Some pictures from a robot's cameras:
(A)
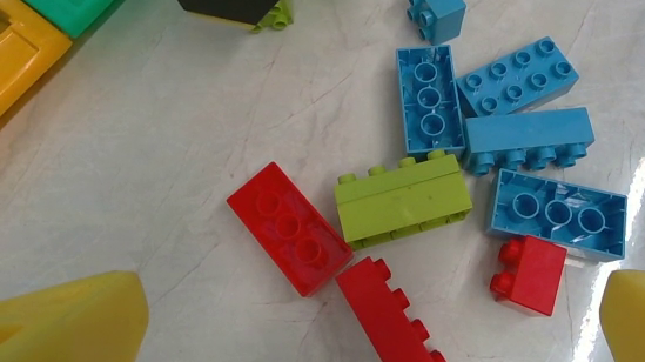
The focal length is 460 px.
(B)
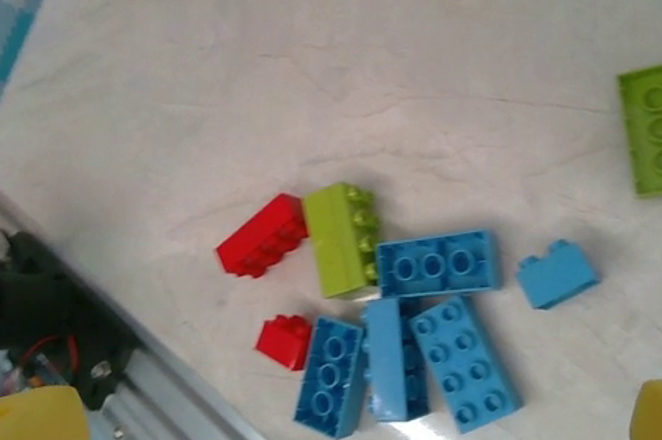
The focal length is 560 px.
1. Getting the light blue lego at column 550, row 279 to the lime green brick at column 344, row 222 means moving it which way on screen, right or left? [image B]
left
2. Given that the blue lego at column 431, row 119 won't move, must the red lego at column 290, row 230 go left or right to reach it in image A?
right
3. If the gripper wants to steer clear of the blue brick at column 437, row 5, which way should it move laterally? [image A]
left
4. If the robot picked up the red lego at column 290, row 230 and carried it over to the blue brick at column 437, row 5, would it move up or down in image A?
up
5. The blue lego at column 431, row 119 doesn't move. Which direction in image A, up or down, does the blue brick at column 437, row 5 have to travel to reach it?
down
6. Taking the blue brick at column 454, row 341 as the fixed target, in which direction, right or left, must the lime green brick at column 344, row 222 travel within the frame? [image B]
right
